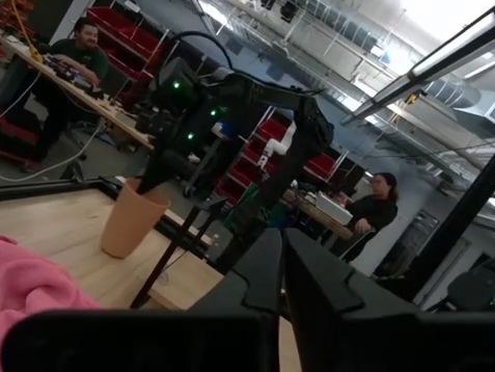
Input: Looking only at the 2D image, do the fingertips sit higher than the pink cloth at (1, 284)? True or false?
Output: True.
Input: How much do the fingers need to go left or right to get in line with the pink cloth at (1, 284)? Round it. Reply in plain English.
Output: Seen from the wrist camera, the pink cloth is offset from the fingertips by 28 cm to the left.
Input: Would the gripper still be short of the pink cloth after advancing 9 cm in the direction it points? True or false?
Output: True
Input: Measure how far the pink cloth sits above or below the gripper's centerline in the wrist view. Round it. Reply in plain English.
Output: In the end effector frame, the vertical misalignment between the approach axis and the pink cloth is 16 cm down.
